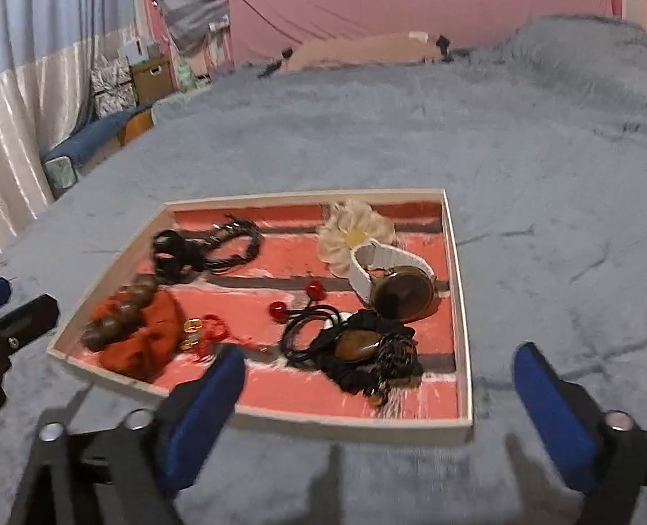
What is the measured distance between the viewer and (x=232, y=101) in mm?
971

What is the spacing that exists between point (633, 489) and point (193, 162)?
690 mm

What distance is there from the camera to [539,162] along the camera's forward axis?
41.6cm

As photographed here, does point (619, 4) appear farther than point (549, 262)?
Yes

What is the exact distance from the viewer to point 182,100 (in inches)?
63.83

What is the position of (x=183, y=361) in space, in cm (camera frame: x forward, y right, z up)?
(25.5, -11.2, -7.7)

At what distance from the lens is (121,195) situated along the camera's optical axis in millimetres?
559

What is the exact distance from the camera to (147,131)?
948 mm

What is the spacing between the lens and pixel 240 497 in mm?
166

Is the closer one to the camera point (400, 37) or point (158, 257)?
point (158, 257)

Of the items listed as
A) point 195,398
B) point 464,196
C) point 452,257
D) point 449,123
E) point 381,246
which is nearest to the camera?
point 195,398

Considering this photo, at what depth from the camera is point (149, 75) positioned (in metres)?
1.714

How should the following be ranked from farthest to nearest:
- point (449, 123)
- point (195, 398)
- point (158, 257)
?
point (449, 123), point (158, 257), point (195, 398)

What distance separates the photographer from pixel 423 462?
0.169m

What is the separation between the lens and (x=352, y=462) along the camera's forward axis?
177mm

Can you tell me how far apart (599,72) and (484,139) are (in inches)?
19.18

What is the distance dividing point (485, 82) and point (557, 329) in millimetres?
881

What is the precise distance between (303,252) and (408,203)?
0.114 meters

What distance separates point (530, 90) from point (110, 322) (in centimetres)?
101.4

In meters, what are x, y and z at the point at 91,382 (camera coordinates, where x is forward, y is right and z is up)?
(0.241, -0.203, -0.101)

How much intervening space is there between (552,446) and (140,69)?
7.460 feet

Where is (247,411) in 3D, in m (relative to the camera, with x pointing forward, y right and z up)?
(0.179, -0.043, -0.081)

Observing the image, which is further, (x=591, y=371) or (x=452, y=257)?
(x=452, y=257)
